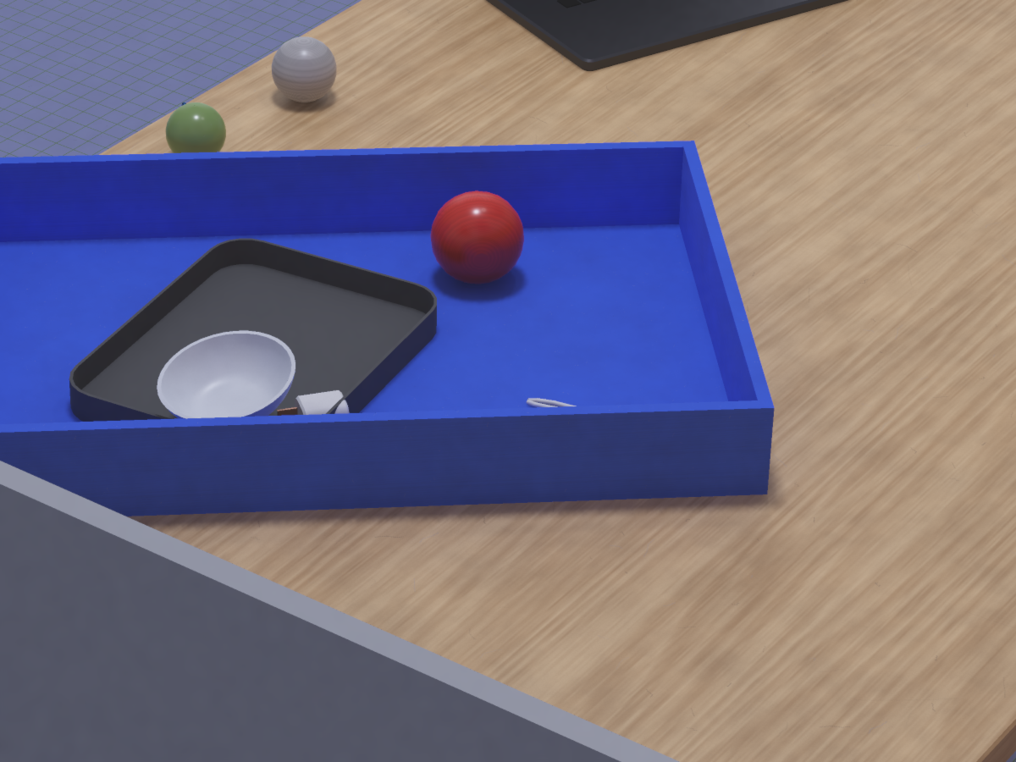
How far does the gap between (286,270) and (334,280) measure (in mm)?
43

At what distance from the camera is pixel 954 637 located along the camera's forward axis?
231.4cm

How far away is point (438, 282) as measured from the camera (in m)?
2.690

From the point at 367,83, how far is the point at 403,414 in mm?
655

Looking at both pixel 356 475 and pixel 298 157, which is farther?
pixel 298 157

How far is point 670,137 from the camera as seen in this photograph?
291.1 centimetres

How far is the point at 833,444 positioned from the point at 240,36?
2570mm

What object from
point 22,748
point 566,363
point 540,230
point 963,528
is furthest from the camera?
point 540,230

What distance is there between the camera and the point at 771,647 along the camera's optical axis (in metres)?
2.299

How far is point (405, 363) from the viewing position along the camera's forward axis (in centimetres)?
258.2

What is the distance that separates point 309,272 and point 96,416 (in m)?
0.260

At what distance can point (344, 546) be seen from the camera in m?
2.386

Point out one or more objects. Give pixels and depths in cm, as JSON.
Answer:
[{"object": "ball", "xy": [196, 129], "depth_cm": 281.8}]

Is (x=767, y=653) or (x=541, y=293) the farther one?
(x=541, y=293)

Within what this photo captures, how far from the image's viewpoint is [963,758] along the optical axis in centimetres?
220.3

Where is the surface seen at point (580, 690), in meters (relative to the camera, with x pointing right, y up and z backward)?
(0.048, -0.206, -2.254)

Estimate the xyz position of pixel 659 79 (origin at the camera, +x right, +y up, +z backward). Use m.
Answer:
(0.135, 0.268, -3.003)

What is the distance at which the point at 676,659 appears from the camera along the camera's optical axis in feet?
7.495
